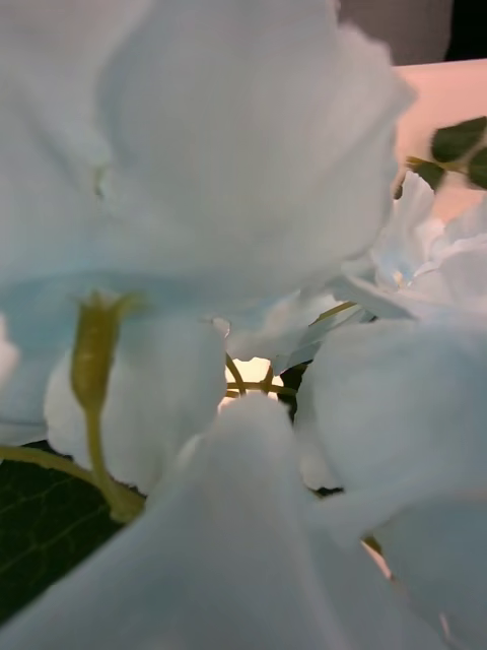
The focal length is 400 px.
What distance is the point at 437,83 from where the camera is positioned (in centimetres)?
33.4

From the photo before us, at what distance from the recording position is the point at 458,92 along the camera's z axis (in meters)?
0.33

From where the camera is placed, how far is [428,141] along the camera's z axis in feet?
1.06
